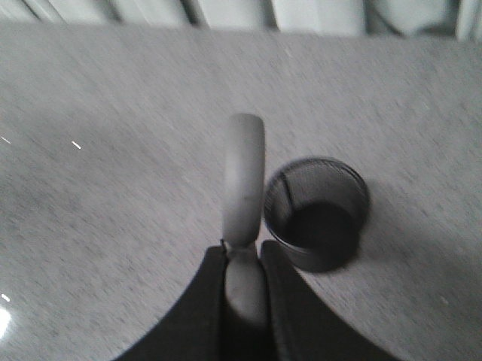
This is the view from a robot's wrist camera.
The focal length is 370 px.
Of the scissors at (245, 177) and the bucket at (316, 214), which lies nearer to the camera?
scissors
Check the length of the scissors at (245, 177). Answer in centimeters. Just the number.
3.6
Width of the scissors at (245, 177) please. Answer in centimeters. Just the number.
1.0
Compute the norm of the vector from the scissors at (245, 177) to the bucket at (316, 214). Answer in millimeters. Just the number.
318
